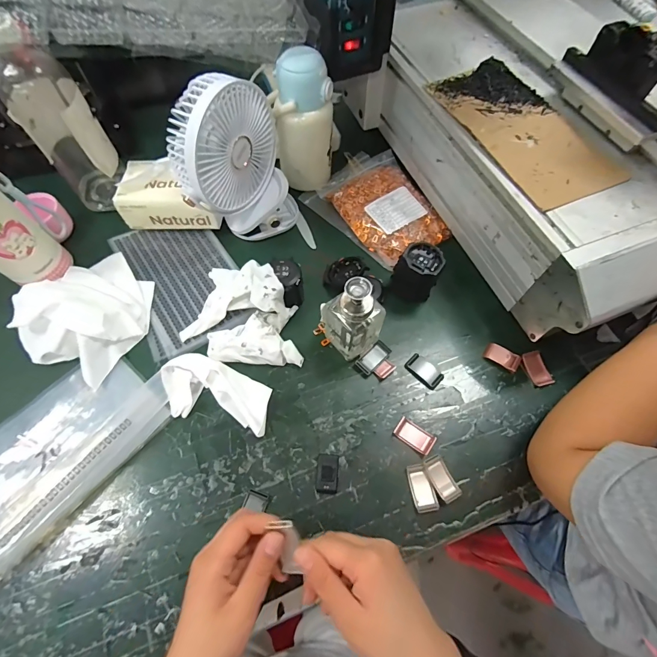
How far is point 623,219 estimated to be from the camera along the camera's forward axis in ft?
1.210

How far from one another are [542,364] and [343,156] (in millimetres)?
460

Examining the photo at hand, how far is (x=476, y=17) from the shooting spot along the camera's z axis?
1.797 ft

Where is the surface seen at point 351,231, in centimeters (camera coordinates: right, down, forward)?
(3.5, -14.9, 54.0)

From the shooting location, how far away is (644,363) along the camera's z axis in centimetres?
33.3

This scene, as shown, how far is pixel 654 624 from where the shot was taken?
0.399 m

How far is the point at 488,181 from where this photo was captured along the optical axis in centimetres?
42.0

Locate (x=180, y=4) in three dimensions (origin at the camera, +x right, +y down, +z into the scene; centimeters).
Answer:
(-18.3, -40.0, 43.6)

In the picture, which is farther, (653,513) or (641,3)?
(641,3)

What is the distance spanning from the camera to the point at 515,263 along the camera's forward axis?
415 millimetres

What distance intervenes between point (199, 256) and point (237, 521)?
37.4cm

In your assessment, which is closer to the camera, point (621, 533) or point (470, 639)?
point (621, 533)

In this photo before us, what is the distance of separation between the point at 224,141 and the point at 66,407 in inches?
14.24

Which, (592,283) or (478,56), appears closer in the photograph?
(592,283)

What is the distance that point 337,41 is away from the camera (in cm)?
45.7

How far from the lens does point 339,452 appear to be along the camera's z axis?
402 millimetres

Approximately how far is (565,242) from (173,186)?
1.635ft

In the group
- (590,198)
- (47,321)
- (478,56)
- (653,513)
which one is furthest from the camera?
(478,56)

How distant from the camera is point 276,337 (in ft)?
1.457

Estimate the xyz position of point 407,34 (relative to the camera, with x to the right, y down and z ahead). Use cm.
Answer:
(11.9, -44.2, 53.1)

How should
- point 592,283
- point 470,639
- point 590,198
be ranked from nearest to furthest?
point 592,283 → point 590,198 → point 470,639

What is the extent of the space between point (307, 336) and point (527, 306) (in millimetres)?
272

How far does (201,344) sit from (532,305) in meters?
0.407
